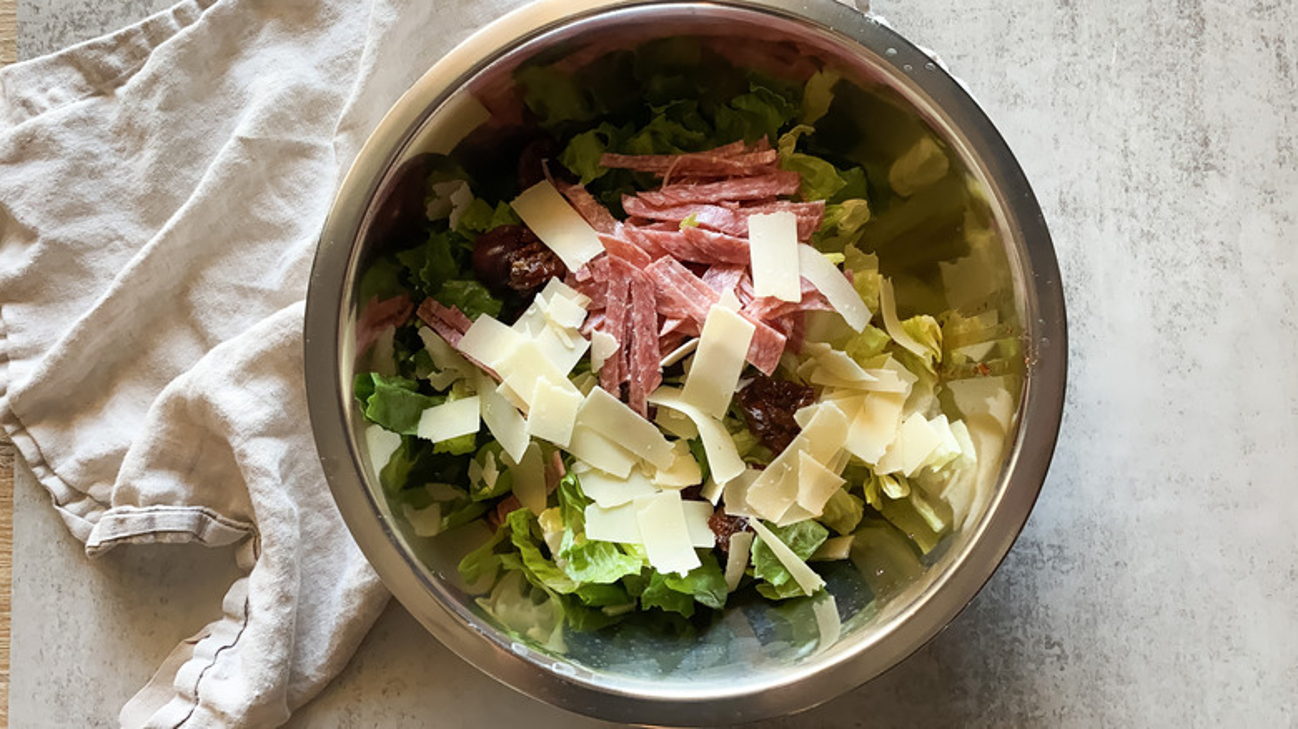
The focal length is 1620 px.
* **width across the cheese shaving located at (718, 362):** 0.018 m
* **true width of the sliced salami strip located at (724, 190):** 0.008 m
* **longest side of the cheese shaving located at (718, 362):** 0.037 m
* **the sun-dried tomato located at (515, 260) grasp width:** 0.025 m
* **depth at the cured meat strip located at (728, 215):** 0.599 m
* **camera depth of the cheese shaving located at (718, 362):** 0.583 m
